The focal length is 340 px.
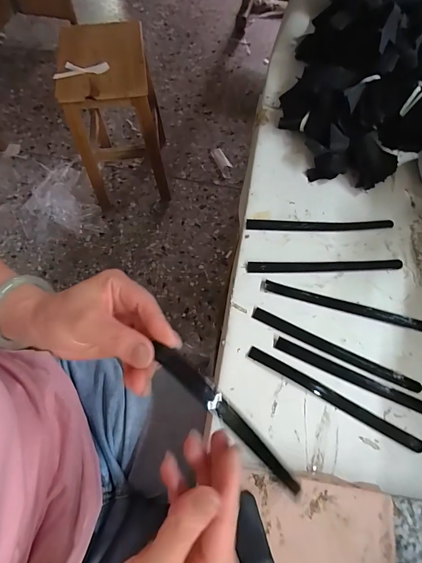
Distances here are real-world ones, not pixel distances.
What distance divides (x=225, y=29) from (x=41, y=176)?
1.297 m

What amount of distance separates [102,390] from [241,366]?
17.9cm

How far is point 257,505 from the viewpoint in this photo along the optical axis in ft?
0.903

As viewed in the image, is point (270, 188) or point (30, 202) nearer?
point (270, 188)

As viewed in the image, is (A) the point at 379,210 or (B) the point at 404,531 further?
(A) the point at 379,210

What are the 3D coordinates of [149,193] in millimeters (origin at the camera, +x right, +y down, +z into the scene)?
(-246, -351, 1348)

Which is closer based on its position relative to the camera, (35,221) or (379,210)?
(379,210)

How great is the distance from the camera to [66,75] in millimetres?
916

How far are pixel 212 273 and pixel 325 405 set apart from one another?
0.864 meters

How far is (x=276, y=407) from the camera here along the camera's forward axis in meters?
0.330

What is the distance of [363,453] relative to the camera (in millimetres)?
315

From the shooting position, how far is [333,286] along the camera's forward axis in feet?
1.264

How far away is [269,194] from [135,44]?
0.759 meters

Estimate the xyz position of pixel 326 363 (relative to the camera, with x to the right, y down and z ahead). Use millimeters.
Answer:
(119, 84, 348)

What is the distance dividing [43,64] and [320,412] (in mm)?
1936

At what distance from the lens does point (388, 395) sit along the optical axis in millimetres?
335

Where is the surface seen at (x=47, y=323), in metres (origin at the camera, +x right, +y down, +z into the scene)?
(-0.125, 0.032, 0.259)

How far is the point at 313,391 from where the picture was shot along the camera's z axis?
33.6 cm

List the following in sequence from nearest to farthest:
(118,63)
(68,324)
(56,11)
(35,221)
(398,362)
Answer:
1. (68,324)
2. (398,362)
3. (118,63)
4. (35,221)
5. (56,11)

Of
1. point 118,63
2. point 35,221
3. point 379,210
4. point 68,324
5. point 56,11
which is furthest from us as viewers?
point 56,11

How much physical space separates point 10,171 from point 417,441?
1.559 m

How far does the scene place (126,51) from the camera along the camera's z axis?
3.042ft

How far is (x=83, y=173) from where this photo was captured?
1.327 metres
